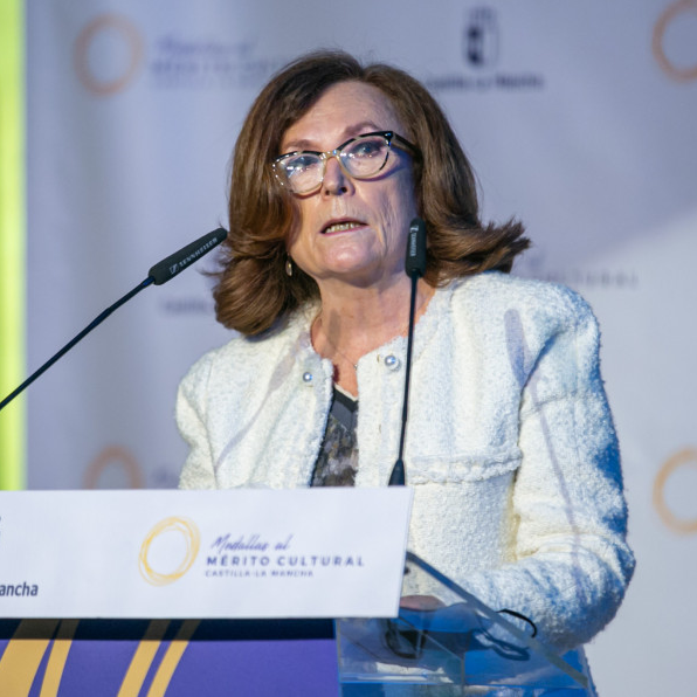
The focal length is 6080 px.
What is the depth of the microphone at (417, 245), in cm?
527.1
